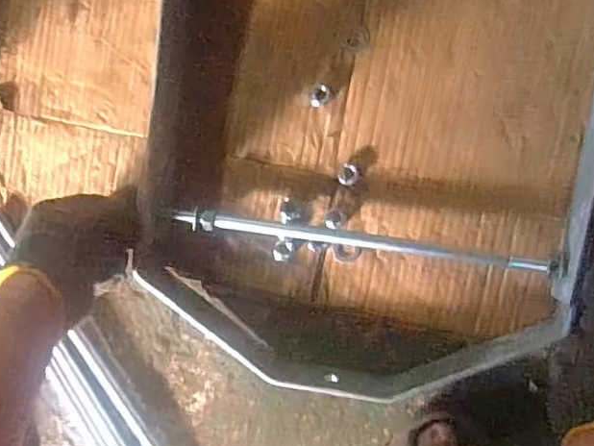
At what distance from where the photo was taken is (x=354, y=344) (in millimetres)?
528

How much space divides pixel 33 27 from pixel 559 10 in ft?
1.60

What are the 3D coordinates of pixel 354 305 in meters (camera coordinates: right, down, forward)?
(0.054, 0.077, 0.523)

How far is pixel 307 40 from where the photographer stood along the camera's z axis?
0.50 m

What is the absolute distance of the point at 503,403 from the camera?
48.7 cm

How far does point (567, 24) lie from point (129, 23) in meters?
0.39

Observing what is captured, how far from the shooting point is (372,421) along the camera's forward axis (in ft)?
1.77

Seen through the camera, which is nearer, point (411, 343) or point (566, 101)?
point (566, 101)

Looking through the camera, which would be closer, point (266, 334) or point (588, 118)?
point (588, 118)

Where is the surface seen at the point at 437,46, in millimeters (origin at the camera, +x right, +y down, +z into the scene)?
(123, -154, 480)

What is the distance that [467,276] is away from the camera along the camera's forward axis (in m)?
0.50

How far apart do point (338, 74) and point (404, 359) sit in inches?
10.60

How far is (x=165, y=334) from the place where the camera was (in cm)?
57.0

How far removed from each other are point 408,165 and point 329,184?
74mm

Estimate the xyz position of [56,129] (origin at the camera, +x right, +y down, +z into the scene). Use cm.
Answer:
(-23.6, -9.2, 56.3)

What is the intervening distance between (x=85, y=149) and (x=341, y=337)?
310 millimetres

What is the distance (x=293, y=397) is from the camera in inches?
21.65

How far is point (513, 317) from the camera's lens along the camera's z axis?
49.3 centimetres

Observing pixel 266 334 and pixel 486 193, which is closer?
pixel 486 193

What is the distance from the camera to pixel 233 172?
525mm

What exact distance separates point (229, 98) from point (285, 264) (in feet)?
0.54
